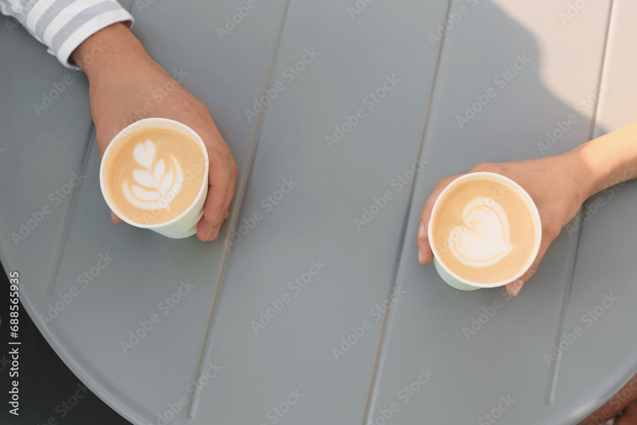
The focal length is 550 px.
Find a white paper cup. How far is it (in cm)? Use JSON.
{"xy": [191, 212], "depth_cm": 41.4}
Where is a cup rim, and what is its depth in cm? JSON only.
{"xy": [526, 201], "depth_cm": 40.9}
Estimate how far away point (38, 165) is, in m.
0.477
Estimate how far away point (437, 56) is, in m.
0.495
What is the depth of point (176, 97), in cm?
47.2
